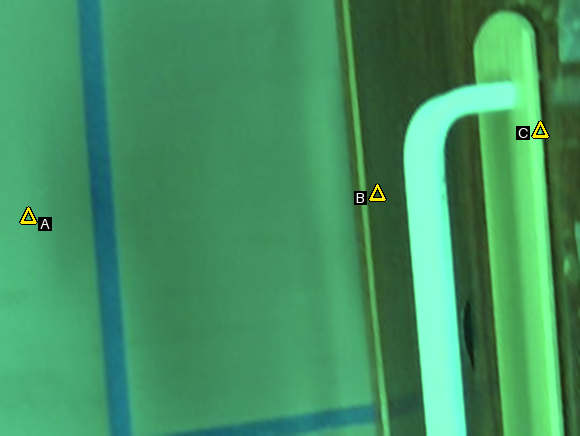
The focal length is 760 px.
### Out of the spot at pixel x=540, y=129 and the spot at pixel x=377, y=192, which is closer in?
The spot at pixel x=540, y=129.

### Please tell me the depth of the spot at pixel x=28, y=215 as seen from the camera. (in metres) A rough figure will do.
0.34 m.

